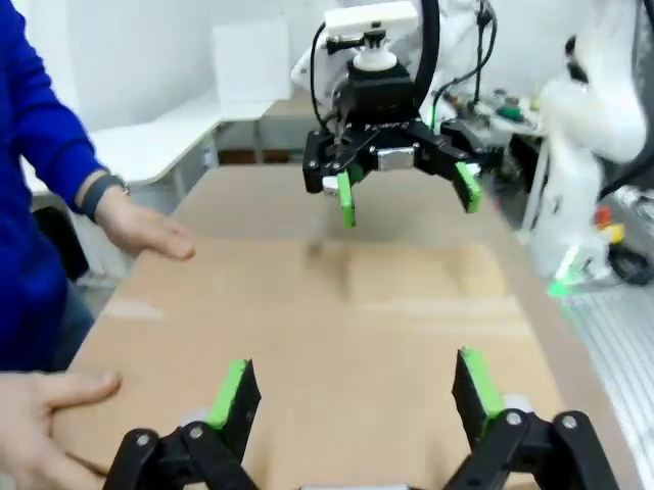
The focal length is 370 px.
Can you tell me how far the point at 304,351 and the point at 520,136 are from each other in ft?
6.95

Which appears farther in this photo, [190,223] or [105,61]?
[105,61]

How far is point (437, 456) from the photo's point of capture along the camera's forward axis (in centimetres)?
17.8

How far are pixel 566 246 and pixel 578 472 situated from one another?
2.314 ft

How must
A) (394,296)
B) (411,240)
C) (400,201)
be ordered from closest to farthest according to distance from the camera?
(394,296)
(411,240)
(400,201)

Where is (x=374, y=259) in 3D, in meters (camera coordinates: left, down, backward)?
(-0.044, 0.008, -0.337)

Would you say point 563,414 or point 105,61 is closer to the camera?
point 563,414

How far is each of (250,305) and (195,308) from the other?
1.79 inches

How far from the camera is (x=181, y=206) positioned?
2.156ft

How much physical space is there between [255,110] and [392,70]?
1536 millimetres

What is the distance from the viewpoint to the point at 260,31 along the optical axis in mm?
1653

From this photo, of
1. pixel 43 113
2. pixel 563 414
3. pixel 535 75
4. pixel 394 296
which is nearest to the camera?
pixel 563 414

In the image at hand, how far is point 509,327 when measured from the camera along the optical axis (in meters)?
0.26

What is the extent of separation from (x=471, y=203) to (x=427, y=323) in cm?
9.4

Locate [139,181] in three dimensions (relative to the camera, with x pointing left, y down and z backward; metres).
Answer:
(0.456, -0.169, -0.814)

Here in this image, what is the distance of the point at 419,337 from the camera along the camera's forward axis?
0.26 meters

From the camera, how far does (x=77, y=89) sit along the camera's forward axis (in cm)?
127.2

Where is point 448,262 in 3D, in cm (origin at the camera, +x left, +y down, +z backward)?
(-11.2, 1.1, -33.0)

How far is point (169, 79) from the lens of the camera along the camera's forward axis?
2037mm

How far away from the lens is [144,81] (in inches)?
70.20

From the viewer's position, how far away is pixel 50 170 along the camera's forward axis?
13.92 inches

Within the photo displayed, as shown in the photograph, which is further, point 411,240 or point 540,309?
point 411,240

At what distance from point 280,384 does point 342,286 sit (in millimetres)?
108
